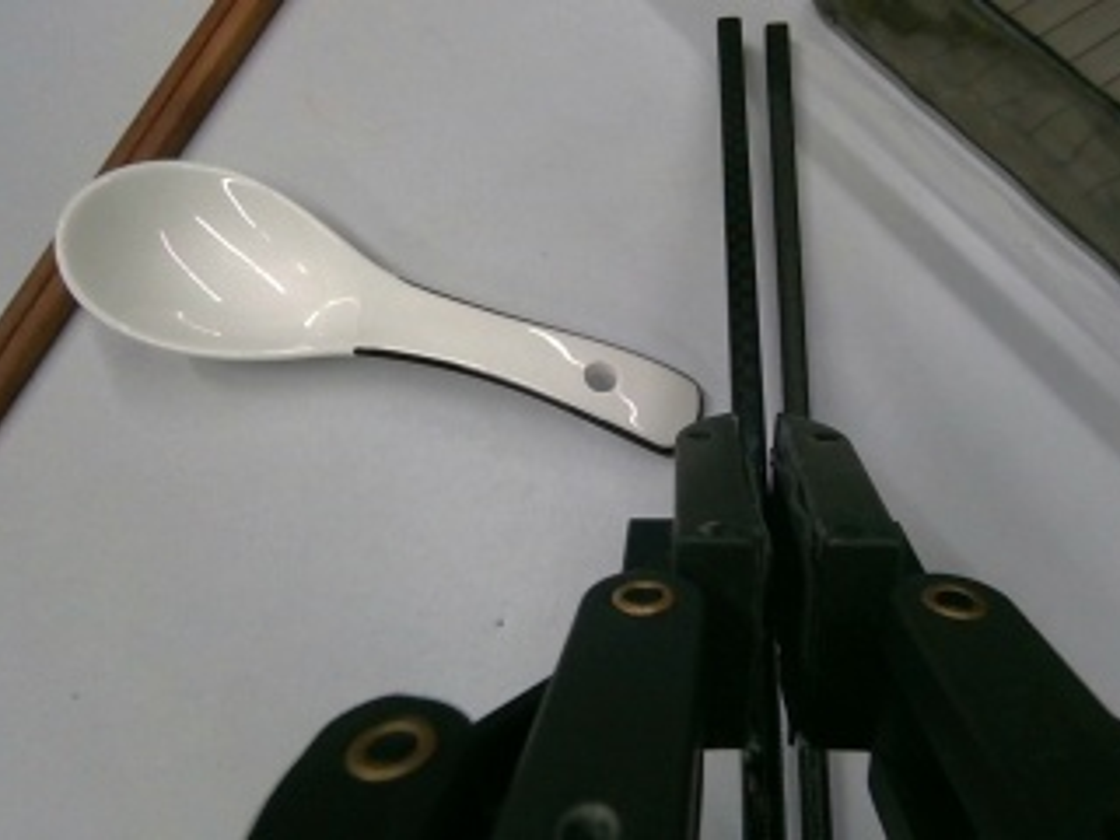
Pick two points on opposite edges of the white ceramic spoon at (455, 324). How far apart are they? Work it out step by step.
Physical size ~ 13.2 cm
Edge pixels: (57, 224), (698, 385)
Size in the image = sqrt((698 - 57)**2 + (385 - 224)**2) = 661 px
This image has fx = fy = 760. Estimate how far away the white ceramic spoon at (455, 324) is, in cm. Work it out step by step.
Distance = focal length * physical size / size in the image = 760 * 13.2 / 661 = 15.2 cm
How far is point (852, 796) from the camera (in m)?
0.105
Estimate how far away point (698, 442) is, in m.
0.094
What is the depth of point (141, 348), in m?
0.168
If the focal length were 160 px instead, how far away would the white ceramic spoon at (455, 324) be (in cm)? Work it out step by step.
Distance = focal length * physical size / size in the image = 160 * 13.2 / 661 = 3.2 cm
